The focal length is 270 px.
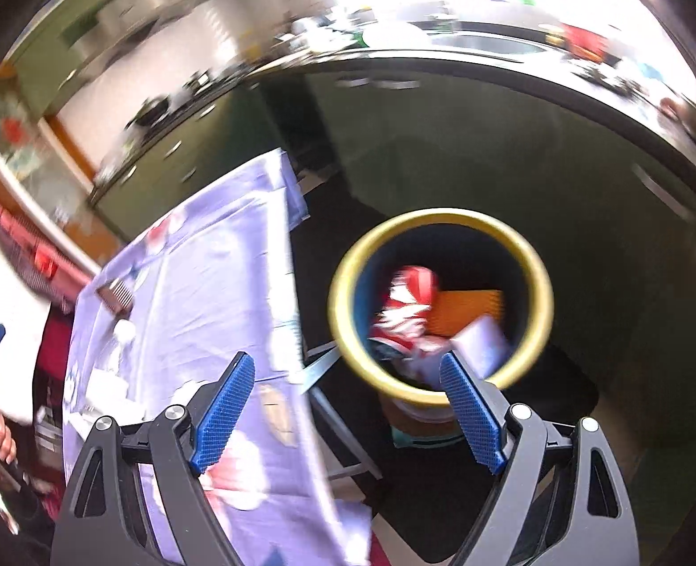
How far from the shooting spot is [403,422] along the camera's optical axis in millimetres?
480

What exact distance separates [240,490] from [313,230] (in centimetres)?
126.4

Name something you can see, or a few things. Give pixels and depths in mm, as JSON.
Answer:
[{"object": "yellow-rimmed bin", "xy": [440, 217], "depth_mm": 321}, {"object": "red-and-white wrapper", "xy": [406, 303], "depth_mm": 327}]

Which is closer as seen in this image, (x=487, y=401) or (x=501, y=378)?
(x=487, y=401)

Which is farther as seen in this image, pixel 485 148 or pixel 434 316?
pixel 485 148

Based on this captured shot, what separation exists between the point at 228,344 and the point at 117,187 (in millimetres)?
1805

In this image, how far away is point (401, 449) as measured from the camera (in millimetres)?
718

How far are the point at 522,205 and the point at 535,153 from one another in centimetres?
14.4

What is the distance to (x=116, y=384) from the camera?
23.5cm

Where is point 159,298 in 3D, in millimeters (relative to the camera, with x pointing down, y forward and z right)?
(22, 335, -278)

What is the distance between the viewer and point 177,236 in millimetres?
405

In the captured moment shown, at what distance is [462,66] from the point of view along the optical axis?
35.5 centimetres

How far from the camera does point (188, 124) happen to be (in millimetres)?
1298

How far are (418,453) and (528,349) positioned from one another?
66.9 centimetres

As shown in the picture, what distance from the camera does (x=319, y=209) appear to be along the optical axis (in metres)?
1.431

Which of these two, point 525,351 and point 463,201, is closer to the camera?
point 525,351

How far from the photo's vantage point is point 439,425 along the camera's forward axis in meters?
0.462

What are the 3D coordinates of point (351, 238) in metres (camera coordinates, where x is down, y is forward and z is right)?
(-0.201, 1.227, 0.017)
